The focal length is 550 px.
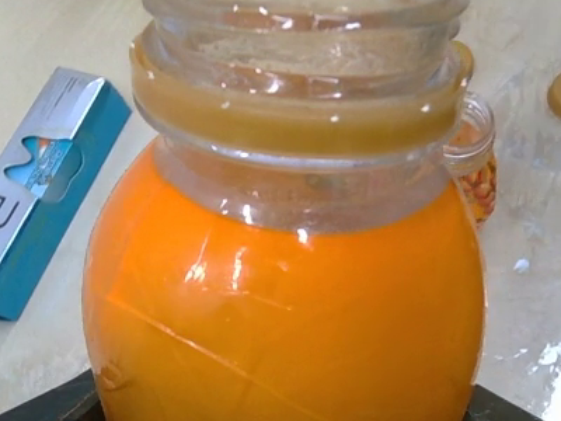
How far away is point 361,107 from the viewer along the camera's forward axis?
0.212 ft

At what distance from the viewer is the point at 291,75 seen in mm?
63

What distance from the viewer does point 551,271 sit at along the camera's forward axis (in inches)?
13.43

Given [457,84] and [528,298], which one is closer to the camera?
[457,84]

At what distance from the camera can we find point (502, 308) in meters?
0.34

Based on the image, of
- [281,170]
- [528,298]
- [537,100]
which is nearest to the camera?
[281,170]

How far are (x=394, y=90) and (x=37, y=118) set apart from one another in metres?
0.40

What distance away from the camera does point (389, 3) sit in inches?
2.47

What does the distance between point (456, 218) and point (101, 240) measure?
0.05 metres

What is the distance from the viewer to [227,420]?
0.225ft

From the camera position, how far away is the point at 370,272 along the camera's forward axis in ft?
0.22

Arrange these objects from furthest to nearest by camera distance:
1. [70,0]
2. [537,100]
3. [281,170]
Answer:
[70,0], [537,100], [281,170]

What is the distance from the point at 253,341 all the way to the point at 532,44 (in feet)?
1.40

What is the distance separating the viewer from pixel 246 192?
6.9cm

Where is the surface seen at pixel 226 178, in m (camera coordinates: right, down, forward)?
(-0.007, -0.004, 0.070)

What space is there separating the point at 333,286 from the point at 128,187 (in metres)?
0.03

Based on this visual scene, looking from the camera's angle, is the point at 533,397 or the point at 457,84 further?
the point at 533,397

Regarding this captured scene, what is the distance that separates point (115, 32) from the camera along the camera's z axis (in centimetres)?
49.7

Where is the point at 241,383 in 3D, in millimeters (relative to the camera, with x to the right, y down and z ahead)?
(-5, 22, 67)

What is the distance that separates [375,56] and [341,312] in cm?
3.1

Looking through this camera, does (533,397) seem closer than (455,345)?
No

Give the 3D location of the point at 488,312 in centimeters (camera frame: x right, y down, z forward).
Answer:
(13.3, 6.5, 33.7)
